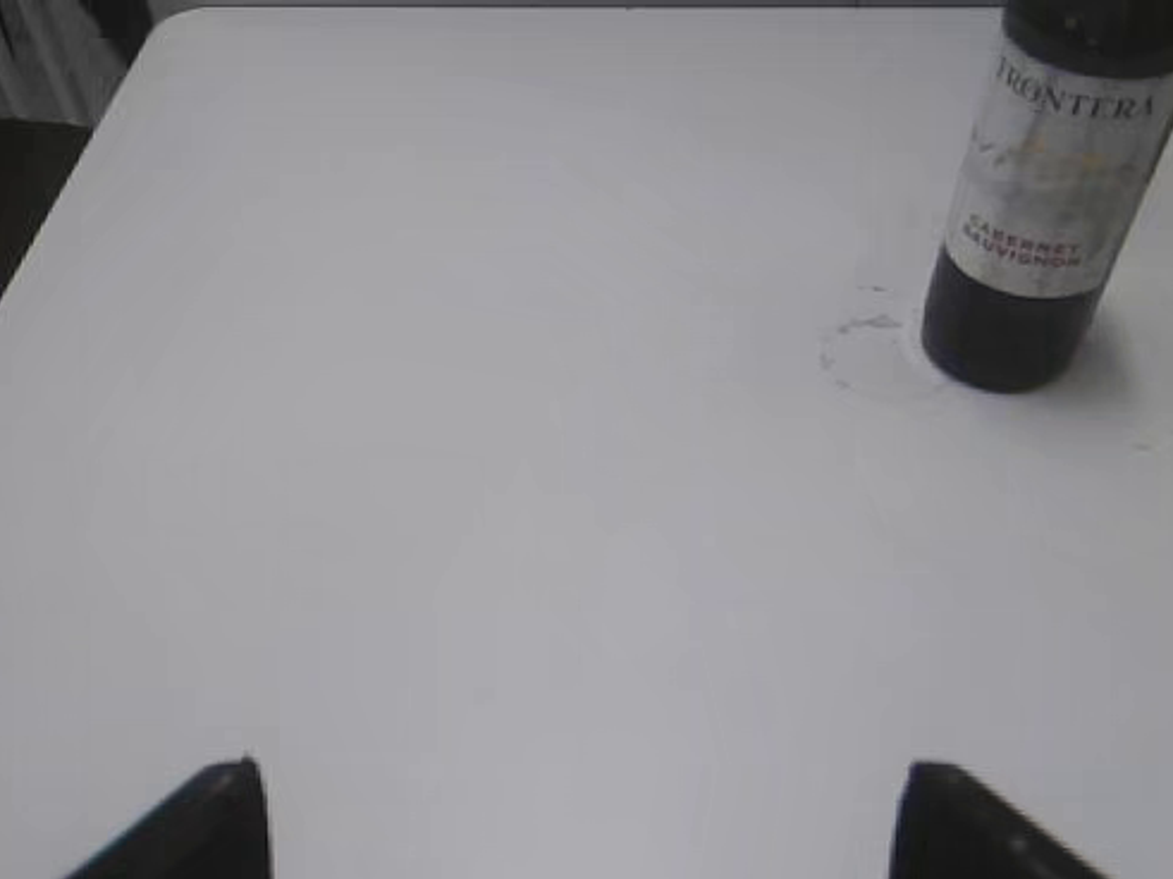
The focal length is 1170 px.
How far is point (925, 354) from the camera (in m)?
0.478
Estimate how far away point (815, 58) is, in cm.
62.1
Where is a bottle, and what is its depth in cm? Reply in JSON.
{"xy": [1090, 72], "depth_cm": 36.0}
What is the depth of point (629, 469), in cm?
44.9
